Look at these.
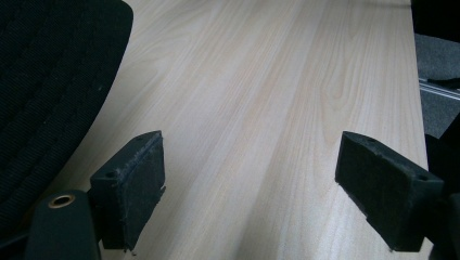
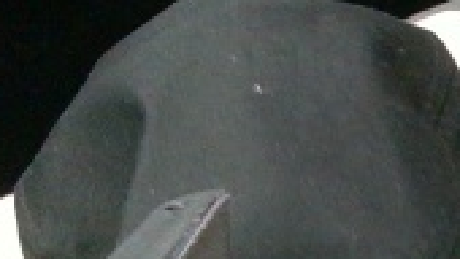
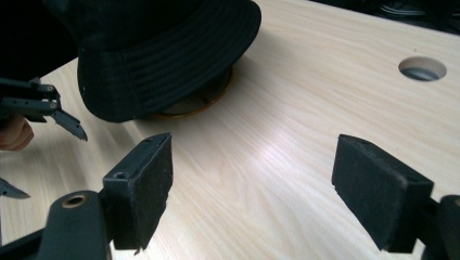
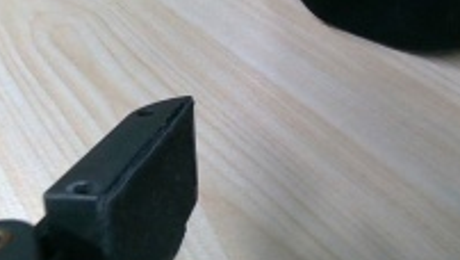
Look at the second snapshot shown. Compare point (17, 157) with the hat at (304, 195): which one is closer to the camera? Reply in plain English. Out of point (17, 157) and the hat at (304, 195), closest to the camera is the hat at (304, 195).
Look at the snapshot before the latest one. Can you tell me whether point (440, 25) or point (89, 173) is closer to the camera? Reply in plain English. In the depth comparison of point (440, 25) and point (89, 173), the closer one is point (89, 173).
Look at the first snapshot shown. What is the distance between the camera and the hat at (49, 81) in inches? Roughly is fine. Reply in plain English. The hat at (49, 81) is at a depth of 3 inches.
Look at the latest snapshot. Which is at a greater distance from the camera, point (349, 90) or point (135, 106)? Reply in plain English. Looking at point (349, 90) and point (135, 106), the one further back is point (135, 106).
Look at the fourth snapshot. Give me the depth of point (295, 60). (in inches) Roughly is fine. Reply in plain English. The distance between the lens and point (295, 60) is 6 inches.
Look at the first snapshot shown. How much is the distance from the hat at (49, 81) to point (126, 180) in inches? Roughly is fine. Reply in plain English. The Euclidean distance from the hat at (49, 81) to point (126, 180) measures 2 inches.
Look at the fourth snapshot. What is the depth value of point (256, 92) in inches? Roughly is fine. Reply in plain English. The photo places point (256, 92) at a depth of 6 inches.
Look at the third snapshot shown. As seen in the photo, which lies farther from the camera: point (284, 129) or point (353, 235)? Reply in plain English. Of point (284, 129) and point (353, 235), the more remote from the camera is point (284, 129).
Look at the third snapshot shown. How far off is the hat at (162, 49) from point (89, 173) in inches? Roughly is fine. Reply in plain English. Measured point to point, point (89, 173) and the hat at (162, 49) are 8 inches apart.
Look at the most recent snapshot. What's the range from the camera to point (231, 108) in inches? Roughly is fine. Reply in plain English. The camera sees point (231, 108) at a depth of 6 inches.
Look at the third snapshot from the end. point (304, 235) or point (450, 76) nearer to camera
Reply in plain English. Comparing point (304, 235) and point (450, 76), the smaller distance from the camera belongs to point (304, 235).
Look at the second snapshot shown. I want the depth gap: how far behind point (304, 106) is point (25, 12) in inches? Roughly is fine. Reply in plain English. The camera's distance to point (25, 12) is greater than its distance to point (304, 106) by 38 inches.
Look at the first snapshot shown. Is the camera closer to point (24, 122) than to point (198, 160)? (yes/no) yes
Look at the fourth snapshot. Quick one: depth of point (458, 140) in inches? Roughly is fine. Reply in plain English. Point (458, 140) is at a depth of 5 inches.
